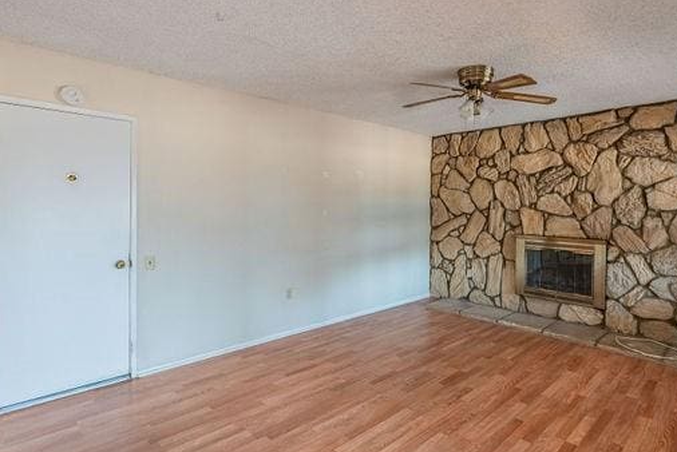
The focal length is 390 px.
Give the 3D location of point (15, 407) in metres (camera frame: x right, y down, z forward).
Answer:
(-2.12, 1.19, 2.85)

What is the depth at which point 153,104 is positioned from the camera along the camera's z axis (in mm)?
3288

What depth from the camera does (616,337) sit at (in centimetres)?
375

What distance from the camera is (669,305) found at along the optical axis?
355 centimetres

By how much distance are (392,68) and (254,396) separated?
8.54 feet

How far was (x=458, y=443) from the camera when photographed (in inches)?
88.3

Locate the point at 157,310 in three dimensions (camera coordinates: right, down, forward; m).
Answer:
(-1.46, 0.69, 3.39)

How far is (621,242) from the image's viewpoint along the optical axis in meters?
3.84

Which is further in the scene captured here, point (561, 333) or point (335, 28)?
point (561, 333)

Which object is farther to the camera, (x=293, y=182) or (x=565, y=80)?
(x=293, y=182)

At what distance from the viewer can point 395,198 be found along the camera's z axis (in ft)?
17.1

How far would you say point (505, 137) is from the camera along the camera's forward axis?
478 cm

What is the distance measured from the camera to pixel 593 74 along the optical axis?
111 inches

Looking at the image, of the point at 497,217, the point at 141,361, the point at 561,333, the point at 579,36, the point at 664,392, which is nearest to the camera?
the point at 579,36

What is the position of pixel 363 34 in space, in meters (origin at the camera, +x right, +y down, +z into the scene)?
(0.16, -1.17, 2.36)

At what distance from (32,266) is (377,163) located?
3.48 metres

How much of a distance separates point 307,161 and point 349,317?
1.93 meters

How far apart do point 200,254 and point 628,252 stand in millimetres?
4195

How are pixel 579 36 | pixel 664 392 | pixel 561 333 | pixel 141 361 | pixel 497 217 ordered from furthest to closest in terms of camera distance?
pixel 497 217 > pixel 561 333 > pixel 141 361 > pixel 664 392 > pixel 579 36

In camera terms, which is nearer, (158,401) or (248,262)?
(158,401)

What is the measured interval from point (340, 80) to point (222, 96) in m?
1.12

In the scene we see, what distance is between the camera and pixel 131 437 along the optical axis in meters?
2.45

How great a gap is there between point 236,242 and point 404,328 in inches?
80.0
